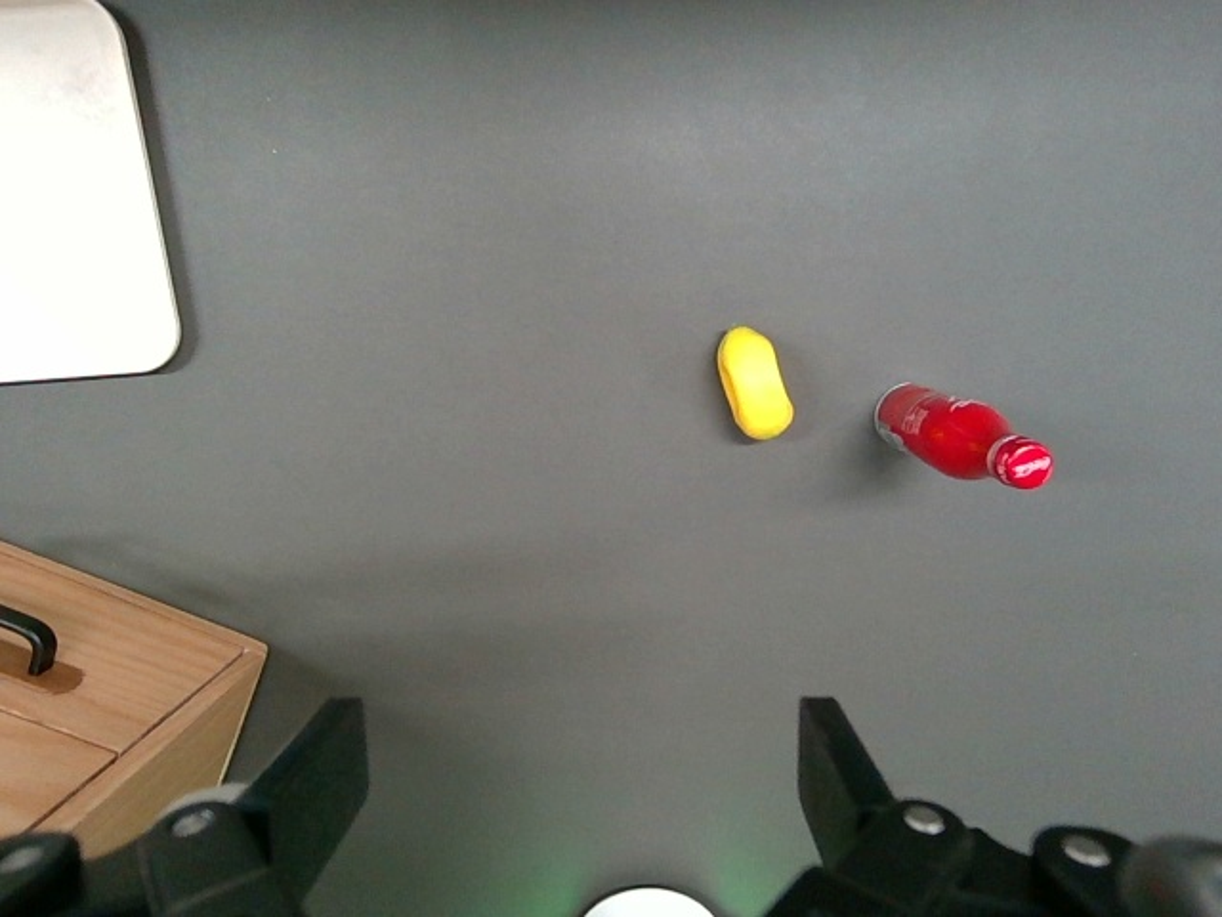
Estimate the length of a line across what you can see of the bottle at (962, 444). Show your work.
Physical size ~ 5.1 cm
Edge pixels: (953, 477), (974, 401)
Size in the image = sqrt((974 - 953)**2 + (477 - 401)**2) = 79 px
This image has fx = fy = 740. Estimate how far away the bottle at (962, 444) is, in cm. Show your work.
Distance = focal length * physical size / size in the image = 740 * 5.1 / 79 = 47.8 cm
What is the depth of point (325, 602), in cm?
60.8
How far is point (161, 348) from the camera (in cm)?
56.4
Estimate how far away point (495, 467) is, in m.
0.587
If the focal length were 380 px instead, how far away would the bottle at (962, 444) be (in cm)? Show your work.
Distance = focal length * physical size / size in the image = 380 * 5.1 / 79 = 24.5 cm
